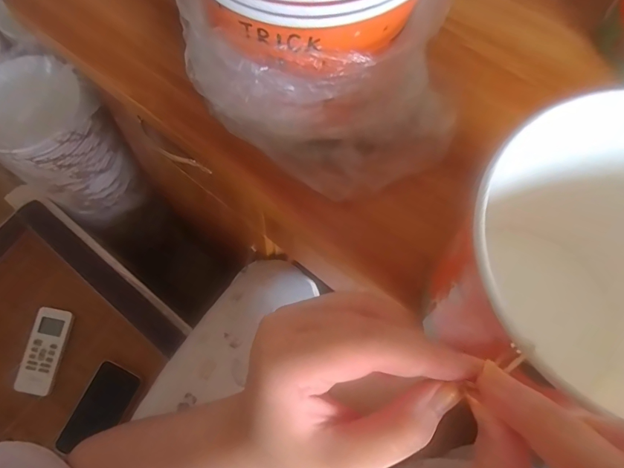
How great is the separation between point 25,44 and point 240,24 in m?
0.54

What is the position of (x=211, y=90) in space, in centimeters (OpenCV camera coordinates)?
(-7.5, -10.4, 30.9)

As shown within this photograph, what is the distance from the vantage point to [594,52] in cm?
41.4

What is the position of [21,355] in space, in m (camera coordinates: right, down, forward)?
(-0.456, 0.190, 0.588)

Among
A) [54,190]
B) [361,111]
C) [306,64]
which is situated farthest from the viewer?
[54,190]

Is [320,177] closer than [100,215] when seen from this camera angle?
Yes

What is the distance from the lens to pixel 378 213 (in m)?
0.34

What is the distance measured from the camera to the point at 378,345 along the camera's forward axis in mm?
164

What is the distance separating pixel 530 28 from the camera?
42.4 centimetres

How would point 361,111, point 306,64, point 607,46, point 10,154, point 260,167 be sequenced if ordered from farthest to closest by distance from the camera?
point 10,154 → point 607,46 → point 260,167 → point 361,111 → point 306,64

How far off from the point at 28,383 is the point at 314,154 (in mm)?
562

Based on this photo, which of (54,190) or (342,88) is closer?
(342,88)

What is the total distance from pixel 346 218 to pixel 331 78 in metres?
0.11

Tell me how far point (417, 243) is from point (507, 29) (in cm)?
22.7

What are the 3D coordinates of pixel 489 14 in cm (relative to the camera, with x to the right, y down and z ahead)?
(16.0, -20.0, 42.6)

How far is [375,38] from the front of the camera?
0.884 feet

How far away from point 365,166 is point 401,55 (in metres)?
0.08

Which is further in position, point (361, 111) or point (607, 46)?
point (607, 46)

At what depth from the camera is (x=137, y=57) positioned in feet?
1.40

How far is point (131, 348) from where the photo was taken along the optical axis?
0.60 m

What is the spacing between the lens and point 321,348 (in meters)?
0.17

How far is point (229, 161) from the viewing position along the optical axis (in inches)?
14.61

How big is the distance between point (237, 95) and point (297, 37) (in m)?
0.07
